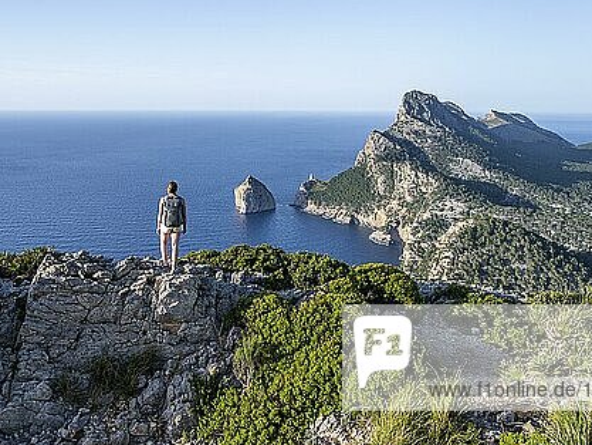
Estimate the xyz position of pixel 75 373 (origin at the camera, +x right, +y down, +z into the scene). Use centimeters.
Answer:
(-448, 307, 1106)

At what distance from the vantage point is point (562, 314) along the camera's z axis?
1163cm

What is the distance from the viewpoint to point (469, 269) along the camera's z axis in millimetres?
72792

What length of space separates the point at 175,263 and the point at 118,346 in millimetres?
2207

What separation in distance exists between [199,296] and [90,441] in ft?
11.7

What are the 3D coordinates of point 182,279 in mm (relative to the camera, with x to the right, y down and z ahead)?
(-2483, 1241, 11971)

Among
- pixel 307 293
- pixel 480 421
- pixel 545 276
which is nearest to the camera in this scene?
pixel 480 421

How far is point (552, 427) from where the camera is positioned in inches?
328

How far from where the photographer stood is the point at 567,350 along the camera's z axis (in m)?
10.5

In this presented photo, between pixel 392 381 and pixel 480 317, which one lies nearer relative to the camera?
pixel 392 381

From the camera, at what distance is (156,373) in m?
11.2

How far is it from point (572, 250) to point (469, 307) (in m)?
70.3

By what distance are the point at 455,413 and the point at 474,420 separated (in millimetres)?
328

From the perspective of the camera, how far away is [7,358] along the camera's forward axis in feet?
36.5

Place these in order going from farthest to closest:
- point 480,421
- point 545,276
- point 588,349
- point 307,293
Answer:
point 545,276, point 307,293, point 588,349, point 480,421

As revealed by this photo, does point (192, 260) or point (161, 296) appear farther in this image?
point (192, 260)

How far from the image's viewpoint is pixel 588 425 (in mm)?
8017

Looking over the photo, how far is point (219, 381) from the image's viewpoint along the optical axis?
10.9 meters

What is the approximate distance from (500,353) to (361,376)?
2.99 metres

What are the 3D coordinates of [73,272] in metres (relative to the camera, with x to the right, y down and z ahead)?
(-4.92, 1.10, 11.95)

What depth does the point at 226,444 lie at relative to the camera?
9.70 meters

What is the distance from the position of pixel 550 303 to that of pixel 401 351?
433 centimetres
